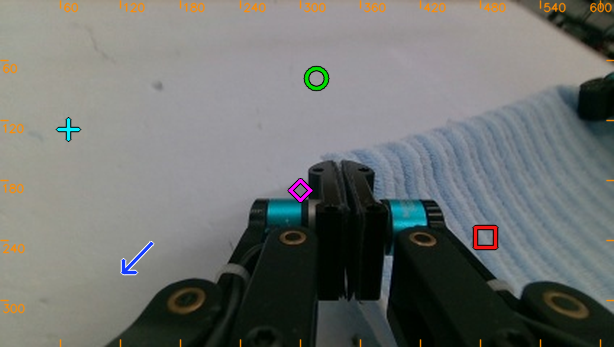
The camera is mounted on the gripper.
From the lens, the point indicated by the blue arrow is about 10.9 cm away.
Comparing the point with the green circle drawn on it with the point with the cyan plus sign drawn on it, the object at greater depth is the point with the green circle drawn on it.
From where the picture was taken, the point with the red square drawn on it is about 15.7 cm away.
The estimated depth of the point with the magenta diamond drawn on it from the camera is 15.0 cm.
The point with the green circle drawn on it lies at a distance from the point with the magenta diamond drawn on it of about 9.5 cm.
